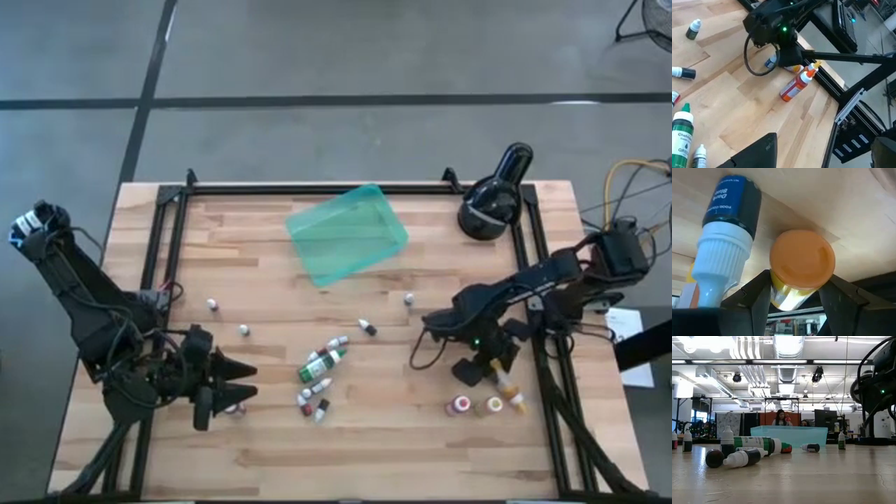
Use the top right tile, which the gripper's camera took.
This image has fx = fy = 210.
the orange bottle at (796, 86) side-to-side offset: 4.0 centimetres to the left
fingertips to the orange bottle at (796, 86) along approach axis: 40.2 centimetres
